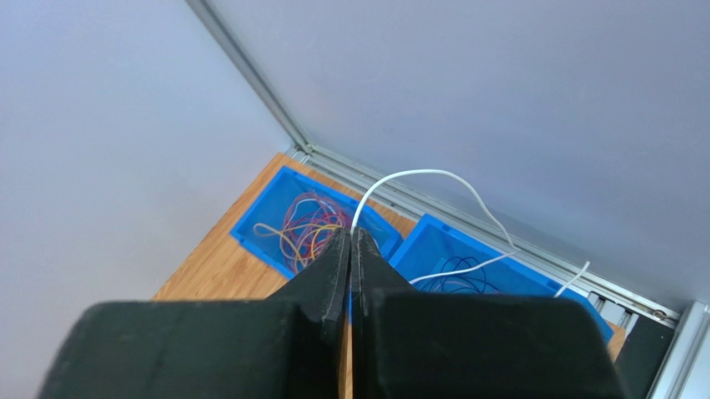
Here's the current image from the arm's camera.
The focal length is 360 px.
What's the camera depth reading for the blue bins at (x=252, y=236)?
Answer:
I'd say 62.5 cm.
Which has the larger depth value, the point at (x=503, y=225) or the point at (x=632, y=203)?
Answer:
The point at (x=503, y=225) is further.
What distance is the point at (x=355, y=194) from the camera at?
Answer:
Maybe 69.0 cm.
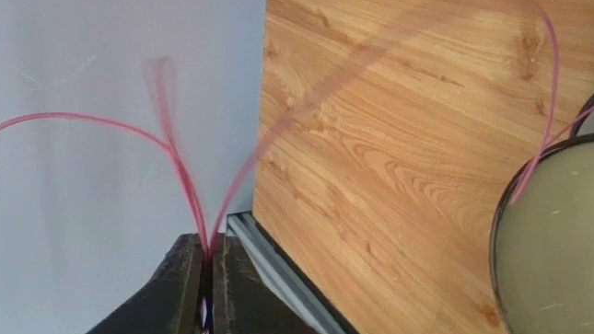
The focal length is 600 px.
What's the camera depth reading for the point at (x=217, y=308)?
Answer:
I'd say 9.2 cm.
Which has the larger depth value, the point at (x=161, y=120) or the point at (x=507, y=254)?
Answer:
The point at (x=161, y=120) is further.
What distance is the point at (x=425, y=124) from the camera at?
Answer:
Maybe 43.6 cm.
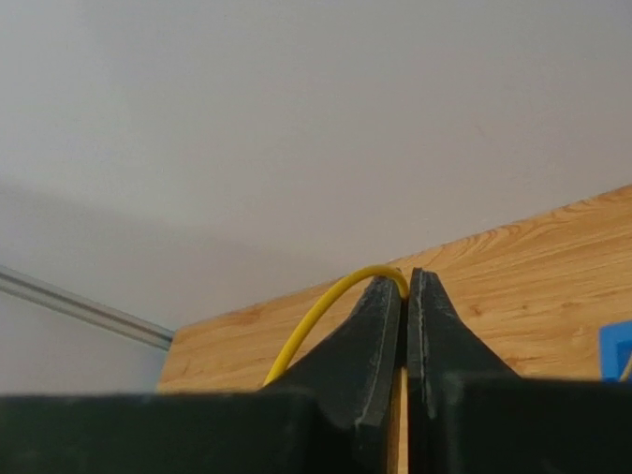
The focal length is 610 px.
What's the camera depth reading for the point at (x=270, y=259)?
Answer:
I'd say 78.9 cm.
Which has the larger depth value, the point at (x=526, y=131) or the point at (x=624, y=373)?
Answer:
The point at (x=526, y=131) is further.
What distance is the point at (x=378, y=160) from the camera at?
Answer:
Maybe 54.6 cm.
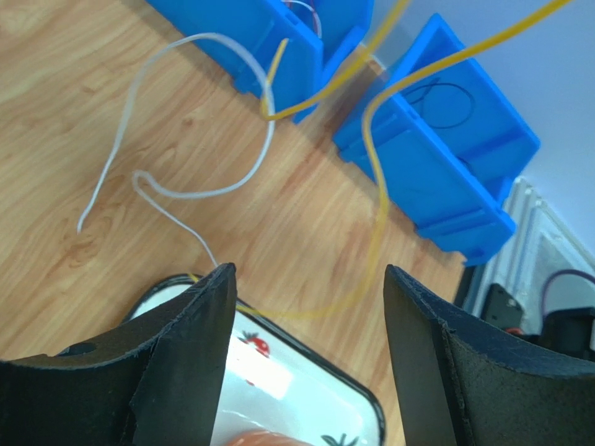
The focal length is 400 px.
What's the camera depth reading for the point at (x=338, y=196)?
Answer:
I'd say 44.6 cm.
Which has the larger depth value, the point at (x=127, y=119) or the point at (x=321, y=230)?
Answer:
The point at (x=321, y=230) is further.
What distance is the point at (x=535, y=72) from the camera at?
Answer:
Maybe 51.0 cm.
